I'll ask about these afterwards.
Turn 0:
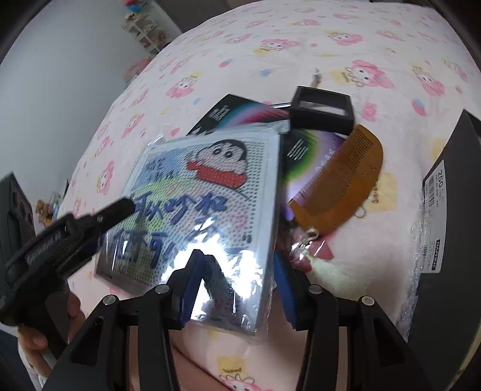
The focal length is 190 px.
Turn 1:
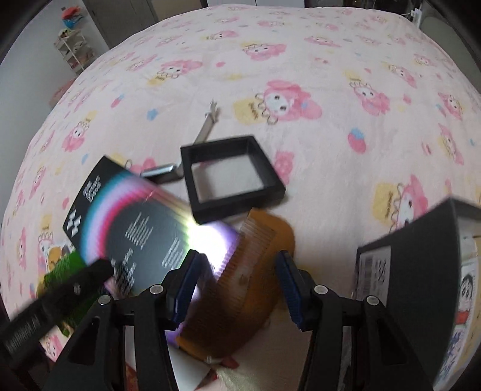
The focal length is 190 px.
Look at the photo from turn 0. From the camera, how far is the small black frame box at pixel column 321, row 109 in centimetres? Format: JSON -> {"result_cm": 17.0}
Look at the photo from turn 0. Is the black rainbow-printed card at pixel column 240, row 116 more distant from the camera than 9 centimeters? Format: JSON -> {"result": true}
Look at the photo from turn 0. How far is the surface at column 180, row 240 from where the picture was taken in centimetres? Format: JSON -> {"result_cm": 13.8}
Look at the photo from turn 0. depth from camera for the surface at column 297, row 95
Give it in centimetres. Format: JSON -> {"result_cm": 18.8}
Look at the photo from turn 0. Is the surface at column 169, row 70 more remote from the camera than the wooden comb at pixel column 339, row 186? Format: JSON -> {"result": true}
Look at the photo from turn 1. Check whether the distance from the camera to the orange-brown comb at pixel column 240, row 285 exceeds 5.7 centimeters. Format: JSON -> {"result": true}
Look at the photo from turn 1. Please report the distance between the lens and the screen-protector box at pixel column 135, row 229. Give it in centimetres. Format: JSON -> {"result_cm": 13.6}
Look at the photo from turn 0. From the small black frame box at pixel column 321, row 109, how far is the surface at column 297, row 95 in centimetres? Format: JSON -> {"result_cm": 3.8}
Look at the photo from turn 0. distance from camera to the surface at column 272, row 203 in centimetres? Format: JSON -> {"result_cm": 13.0}
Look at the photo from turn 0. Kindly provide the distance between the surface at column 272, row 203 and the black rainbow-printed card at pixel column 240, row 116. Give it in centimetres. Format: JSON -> {"result_cm": 13.9}
